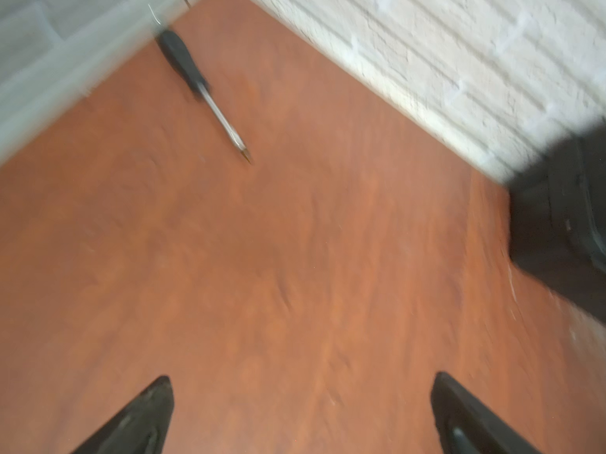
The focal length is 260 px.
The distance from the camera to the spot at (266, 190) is 31.8 cm.
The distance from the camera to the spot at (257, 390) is 23.9 cm.
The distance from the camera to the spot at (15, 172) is 23.8 cm.
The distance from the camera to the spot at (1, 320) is 20.1 cm.
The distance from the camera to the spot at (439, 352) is 32.2 cm.
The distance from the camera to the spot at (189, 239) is 26.8 cm.
